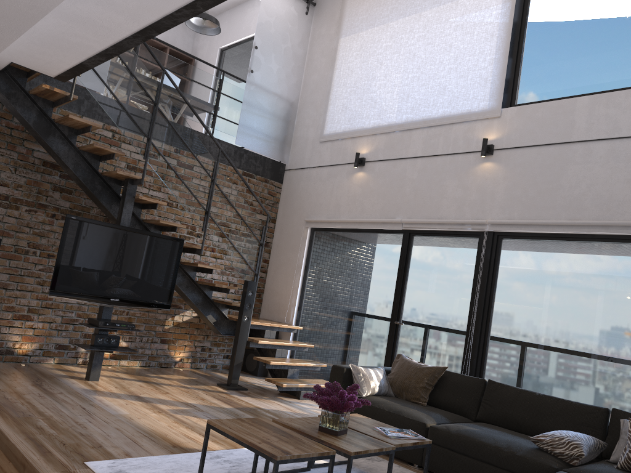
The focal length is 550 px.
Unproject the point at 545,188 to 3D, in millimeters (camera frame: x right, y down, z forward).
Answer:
(2107, -514, 5003)

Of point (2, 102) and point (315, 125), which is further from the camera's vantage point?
point (315, 125)

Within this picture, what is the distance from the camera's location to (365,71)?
6.99 meters

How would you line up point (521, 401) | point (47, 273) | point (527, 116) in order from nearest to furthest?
1. point (521, 401)
2. point (527, 116)
3. point (47, 273)

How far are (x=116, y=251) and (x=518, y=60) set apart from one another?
4400mm

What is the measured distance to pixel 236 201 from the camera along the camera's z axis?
20.1 feet

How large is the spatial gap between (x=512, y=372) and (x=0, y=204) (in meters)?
5.16

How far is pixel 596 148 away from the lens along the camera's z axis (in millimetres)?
4742

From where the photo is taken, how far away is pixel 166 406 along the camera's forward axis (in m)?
4.72

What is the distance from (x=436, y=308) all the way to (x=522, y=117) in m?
2.08

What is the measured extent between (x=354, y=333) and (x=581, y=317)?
2567 mm

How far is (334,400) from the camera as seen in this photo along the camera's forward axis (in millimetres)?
3183

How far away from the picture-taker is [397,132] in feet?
21.1

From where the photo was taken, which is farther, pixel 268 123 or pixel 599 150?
pixel 268 123

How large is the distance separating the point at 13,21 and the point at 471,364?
4525 millimetres

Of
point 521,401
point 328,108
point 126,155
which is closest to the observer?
point 521,401

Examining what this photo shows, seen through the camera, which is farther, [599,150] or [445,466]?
[599,150]

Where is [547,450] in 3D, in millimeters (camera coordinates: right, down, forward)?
(1529, 1356, 3601)

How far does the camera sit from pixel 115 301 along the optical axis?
5.24 metres

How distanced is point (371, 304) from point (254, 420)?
3251 mm

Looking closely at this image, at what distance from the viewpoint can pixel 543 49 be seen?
535 centimetres

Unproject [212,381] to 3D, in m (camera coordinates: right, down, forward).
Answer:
(-1.18, 1.57, 6.28)

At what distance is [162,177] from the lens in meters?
5.49
